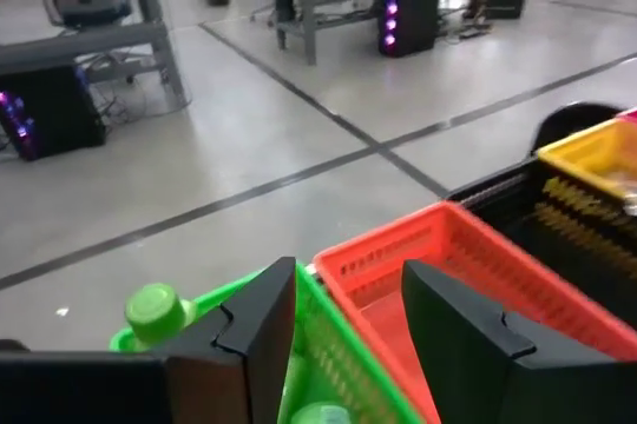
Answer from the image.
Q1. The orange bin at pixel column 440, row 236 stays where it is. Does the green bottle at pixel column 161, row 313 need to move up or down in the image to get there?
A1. Up.

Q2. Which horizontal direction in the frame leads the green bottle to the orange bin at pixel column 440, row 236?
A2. Right.

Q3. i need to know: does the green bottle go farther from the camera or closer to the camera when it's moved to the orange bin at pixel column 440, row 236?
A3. Farther.

